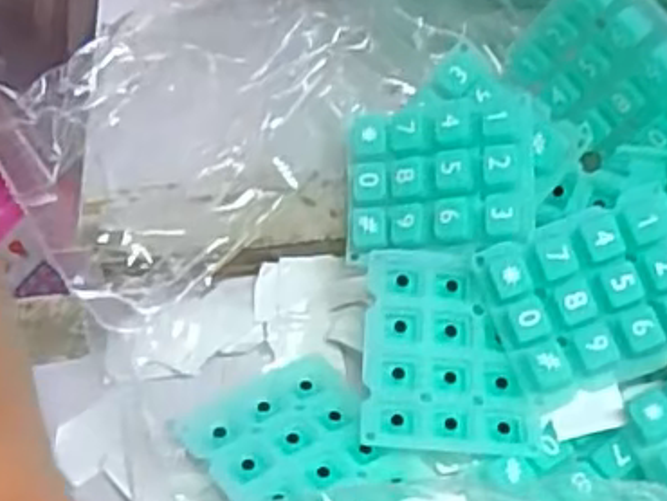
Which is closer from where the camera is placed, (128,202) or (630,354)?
(630,354)

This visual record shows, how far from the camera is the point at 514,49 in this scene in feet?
1.051

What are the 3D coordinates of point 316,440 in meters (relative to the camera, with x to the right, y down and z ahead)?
(-0.005, 0.053, 0.283)

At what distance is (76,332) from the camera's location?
1.078 feet

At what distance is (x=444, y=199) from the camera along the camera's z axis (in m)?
0.302

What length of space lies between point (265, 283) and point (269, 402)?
0.161 feet

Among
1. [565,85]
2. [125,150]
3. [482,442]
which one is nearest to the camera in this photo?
[482,442]

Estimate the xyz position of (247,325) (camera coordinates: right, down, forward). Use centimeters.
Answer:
(-2.7, 2.4, 32.2)

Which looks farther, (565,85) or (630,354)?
(565,85)

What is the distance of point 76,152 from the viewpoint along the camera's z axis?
1.087ft

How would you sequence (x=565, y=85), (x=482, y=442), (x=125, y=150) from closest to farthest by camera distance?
(x=482, y=442) < (x=565, y=85) < (x=125, y=150)

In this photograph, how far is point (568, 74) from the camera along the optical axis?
0.307 meters

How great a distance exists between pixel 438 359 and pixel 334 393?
1.29 inches

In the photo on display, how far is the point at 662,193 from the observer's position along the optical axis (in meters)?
0.295

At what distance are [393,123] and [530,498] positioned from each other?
11.9 cm

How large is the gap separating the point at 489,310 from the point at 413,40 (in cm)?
9.7

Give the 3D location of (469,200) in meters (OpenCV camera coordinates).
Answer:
(0.040, -0.015, 0.299)

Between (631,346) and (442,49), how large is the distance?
0.391ft

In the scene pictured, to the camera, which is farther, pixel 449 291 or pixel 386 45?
pixel 386 45

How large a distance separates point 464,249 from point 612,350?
0.052 meters

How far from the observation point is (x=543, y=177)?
30.6cm

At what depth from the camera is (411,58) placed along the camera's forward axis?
33.7 centimetres

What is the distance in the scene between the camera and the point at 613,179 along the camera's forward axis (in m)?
0.297
